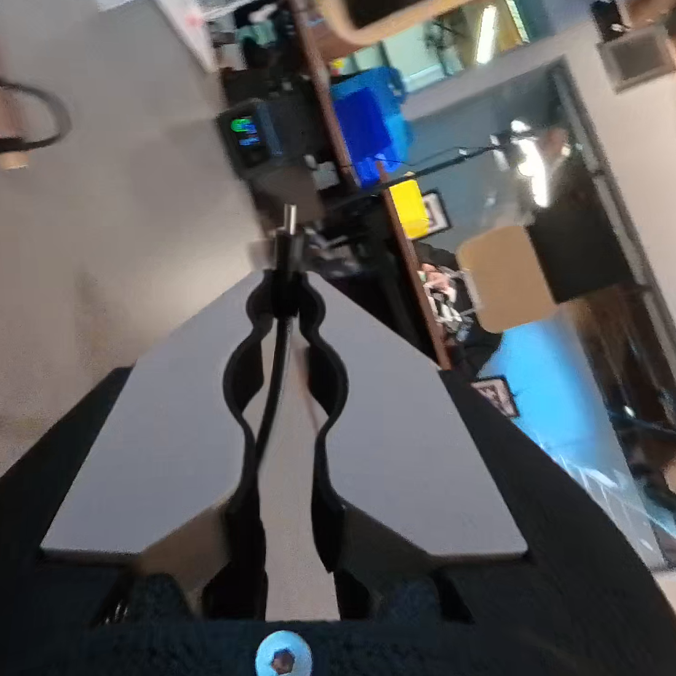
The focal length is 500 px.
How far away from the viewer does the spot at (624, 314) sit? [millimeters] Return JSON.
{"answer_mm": 3871}

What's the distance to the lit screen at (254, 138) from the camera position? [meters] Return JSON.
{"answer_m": 0.529}

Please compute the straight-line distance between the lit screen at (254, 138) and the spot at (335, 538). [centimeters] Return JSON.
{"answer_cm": 52.7}

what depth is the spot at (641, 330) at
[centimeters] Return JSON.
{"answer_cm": 384.7}

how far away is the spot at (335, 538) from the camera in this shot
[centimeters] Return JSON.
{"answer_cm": 7.4}

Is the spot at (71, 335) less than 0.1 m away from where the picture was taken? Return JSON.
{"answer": false}

